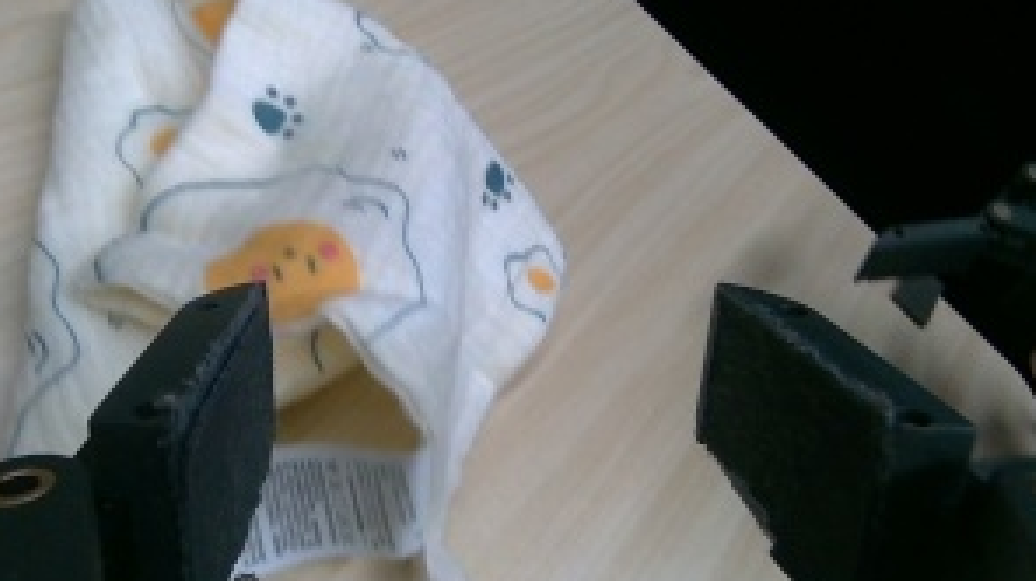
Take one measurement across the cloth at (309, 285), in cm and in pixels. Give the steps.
Physical size ≈ 14.3 cm
Endpoints: (39, 228), (545, 335)
Size in pixels = √((545 - 39)² + (335 - 228)²) = 517 px
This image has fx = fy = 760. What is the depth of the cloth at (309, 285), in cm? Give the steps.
Distance = focal length × physical size / size in pixels = 760 × 14.3 / 517 = 21.0 cm
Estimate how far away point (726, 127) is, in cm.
38.5
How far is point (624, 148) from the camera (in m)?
0.339
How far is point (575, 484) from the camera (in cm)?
23.0
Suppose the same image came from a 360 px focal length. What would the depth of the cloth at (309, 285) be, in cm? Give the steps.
Distance = focal length × physical size / size in pixels = 360 × 14.3 / 517 = 10.0 cm
